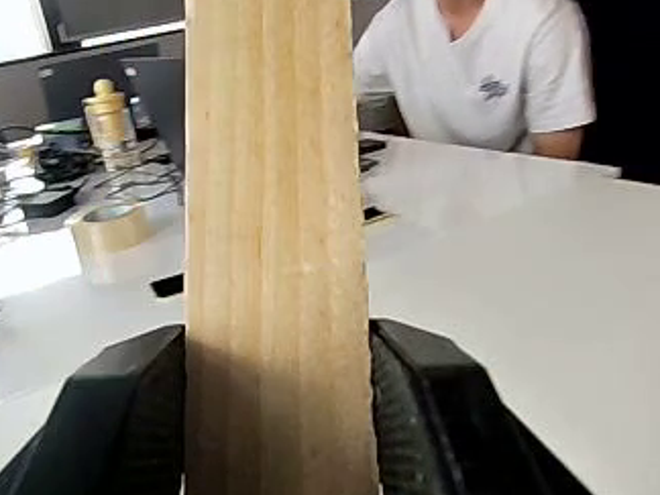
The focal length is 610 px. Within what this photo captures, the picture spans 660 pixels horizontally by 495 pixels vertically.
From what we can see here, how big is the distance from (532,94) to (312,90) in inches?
42.06

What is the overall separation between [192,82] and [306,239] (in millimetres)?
35

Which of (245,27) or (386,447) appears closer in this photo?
(386,447)

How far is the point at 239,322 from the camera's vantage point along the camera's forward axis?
3.70 inches

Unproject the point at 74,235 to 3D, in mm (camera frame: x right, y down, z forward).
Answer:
(-358, -18, 835)

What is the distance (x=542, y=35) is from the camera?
107.0 centimetres

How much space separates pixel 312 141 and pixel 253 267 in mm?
25

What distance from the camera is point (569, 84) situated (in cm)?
107.7

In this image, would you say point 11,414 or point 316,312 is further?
point 11,414

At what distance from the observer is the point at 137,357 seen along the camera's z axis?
78 millimetres

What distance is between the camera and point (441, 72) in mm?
1175

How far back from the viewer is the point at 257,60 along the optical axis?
11.1 cm

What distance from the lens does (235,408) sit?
8.9 cm

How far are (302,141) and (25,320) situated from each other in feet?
2.134

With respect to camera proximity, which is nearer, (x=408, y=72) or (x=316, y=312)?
(x=316, y=312)

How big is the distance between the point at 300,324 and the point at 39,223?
1.034 meters

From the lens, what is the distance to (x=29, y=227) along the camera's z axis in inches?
38.80

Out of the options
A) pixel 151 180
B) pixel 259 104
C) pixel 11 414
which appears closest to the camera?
pixel 259 104

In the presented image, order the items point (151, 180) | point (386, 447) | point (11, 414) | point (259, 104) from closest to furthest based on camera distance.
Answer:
point (386, 447)
point (259, 104)
point (11, 414)
point (151, 180)

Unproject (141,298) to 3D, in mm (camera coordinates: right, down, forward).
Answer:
(-212, 57, 674)

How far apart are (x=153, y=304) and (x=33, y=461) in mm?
623

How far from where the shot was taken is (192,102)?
0.108 m

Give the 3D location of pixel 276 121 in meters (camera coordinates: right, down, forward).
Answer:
(-0.009, -0.022, 0.108)
